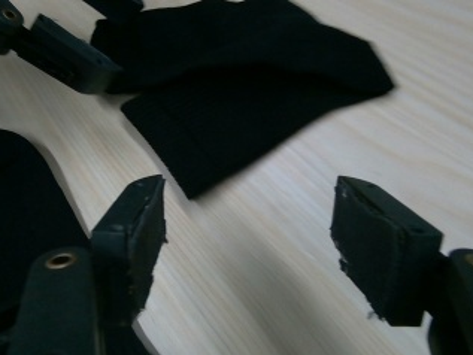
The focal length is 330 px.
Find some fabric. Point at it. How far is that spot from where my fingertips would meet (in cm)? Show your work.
Where the fingertips would meet: at (245, 197), depth: about 11.2 cm
Fabric: at (239, 69), depth: about 19.0 cm
Ahead = object depth - fingertip depth = 19.0 - 11.2 = 7.8 cm
Right of the fingertips: about 0.2 cm
Down from the fingertips: about -7.0 cm
Total distance = sqrt(ahead^2 + right^2 + down^2) = sqrt(7.8^2 + 0.2^2 + (-7.0)^2) = 10.5 cm
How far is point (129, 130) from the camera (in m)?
0.182
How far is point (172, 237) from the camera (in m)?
0.152
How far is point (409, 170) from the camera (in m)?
0.151
